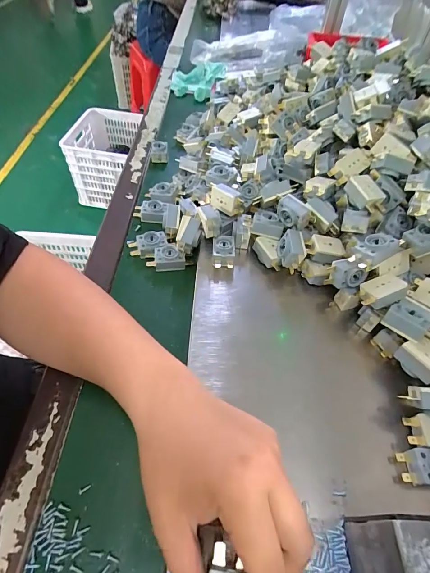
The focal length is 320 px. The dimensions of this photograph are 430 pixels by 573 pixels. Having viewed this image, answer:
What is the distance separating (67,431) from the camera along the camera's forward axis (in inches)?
11.36

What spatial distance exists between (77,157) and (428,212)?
5.084ft

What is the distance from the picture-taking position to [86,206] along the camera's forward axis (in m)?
1.760

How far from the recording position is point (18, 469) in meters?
0.266

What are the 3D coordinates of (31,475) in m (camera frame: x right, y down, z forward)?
(-0.150, 0.155, 0.264)

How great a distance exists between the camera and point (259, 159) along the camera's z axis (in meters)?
0.418

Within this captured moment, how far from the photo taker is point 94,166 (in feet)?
4.983

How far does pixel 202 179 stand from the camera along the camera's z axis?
450 mm

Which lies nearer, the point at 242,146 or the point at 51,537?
the point at 51,537

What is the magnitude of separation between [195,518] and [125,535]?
9.7 cm

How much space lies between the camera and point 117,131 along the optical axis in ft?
5.975

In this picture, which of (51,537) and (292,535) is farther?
(51,537)

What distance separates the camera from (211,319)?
34.2cm

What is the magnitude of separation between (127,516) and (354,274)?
30.5 cm

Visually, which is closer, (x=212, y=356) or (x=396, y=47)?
(x=212, y=356)

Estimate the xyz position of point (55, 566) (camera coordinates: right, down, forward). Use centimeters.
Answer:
(-11.5, 20.3, 23.3)

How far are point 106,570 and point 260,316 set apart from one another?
24.9cm

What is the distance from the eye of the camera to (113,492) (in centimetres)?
26.3

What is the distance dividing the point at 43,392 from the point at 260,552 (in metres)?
0.234

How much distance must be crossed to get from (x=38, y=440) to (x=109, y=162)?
1.427 m

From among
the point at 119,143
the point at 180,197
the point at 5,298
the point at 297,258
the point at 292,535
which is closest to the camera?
the point at 292,535

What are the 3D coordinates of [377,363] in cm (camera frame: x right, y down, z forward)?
(17.4, 8.2, 34.4)

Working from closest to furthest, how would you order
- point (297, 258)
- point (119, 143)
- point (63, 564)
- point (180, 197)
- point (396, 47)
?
point (63, 564) < point (297, 258) < point (180, 197) < point (396, 47) < point (119, 143)
